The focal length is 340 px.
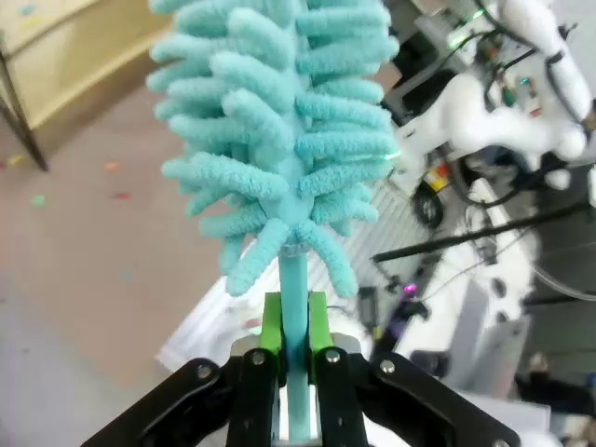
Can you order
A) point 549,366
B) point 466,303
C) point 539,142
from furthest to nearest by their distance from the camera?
point 549,366, point 466,303, point 539,142

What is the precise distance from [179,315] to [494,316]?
113.7 centimetres

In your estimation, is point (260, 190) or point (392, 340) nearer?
point (260, 190)

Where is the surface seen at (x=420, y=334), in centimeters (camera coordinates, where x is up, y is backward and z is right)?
(-31.4, -93.1, 35.8)

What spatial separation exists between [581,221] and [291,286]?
11.763 ft

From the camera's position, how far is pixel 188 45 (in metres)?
0.086

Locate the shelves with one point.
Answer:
[65, 56]

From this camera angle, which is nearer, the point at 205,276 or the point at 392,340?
the point at 205,276

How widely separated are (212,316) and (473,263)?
90.7 centimetres

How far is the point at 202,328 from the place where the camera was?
74.6 centimetres

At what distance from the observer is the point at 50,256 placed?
494 mm

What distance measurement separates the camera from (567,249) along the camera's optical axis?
2.446 m

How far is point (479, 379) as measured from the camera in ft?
3.062

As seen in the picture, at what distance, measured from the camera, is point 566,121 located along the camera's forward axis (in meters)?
0.692

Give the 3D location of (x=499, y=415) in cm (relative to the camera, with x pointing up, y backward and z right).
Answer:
(-39.0, -54.3, 41.7)

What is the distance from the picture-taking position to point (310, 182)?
100 mm

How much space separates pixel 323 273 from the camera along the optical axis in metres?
0.925

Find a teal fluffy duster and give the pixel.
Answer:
[280, 122]

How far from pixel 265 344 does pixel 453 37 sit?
2136 millimetres
